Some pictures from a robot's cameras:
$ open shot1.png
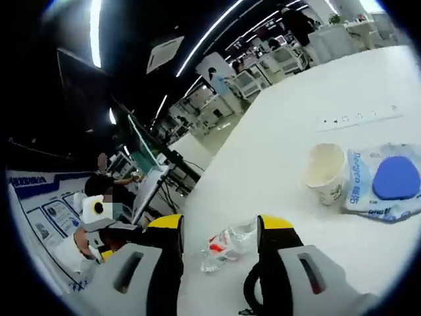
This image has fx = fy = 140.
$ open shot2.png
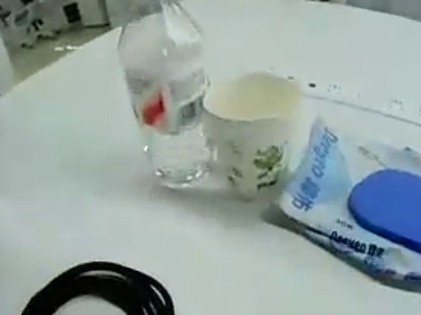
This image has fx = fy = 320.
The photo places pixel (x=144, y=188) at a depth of 10.8 in.
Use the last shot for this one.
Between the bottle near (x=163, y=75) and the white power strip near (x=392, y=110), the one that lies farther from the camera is the white power strip.
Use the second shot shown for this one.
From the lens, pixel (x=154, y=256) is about 8.6 in away.
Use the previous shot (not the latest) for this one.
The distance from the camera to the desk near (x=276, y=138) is 15.8 in.
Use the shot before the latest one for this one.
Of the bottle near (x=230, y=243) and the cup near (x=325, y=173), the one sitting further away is the bottle.
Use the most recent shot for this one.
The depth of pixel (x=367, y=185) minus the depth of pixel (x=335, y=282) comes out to 1.8 in.
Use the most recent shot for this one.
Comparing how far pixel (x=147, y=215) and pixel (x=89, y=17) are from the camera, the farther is pixel (x=89, y=17).
